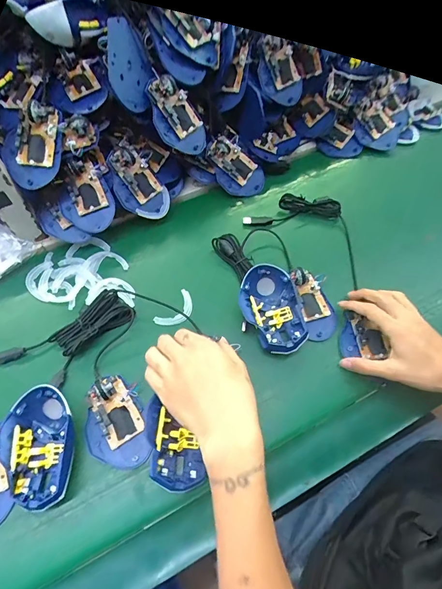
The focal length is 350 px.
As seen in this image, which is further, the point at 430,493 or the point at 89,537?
the point at 430,493

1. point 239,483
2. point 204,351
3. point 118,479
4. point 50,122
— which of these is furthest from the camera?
point 50,122

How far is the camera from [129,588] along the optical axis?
34.2cm

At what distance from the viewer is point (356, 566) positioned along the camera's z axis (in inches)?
15.02

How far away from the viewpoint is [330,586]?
37.8cm

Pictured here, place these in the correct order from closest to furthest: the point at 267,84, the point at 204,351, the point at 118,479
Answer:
1. the point at 204,351
2. the point at 118,479
3. the point at 267,84

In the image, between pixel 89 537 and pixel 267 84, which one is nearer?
pixel 89 537

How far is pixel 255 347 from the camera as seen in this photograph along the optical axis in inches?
18.18

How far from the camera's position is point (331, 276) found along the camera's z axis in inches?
24.17

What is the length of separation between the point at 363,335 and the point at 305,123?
0.392 m

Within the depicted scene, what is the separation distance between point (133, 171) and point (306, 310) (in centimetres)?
32.2

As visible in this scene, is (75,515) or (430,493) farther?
(430,493)

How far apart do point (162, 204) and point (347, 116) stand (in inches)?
13.97

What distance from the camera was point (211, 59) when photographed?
48.9cm

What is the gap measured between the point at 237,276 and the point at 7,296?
0.324 meters

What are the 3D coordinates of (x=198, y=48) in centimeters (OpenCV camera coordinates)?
(-3.1, -33.8, 48.0)

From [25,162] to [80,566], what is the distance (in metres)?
0.460

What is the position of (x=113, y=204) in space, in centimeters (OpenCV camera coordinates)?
(-15.3, -12.7, 49.5)

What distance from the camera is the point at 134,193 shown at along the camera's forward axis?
0.516 m

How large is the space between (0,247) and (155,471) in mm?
364

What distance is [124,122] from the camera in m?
0.504

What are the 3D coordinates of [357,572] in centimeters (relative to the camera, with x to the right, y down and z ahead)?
(14.7, 30.1, 37.7)

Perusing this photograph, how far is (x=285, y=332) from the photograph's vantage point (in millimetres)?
470
